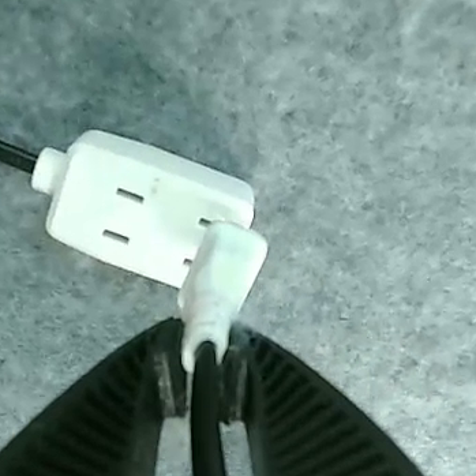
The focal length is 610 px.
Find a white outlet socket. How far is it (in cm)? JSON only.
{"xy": [147, 212], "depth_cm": 15.4}
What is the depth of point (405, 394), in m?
0.199
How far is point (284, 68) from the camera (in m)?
0.158
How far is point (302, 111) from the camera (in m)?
0.163
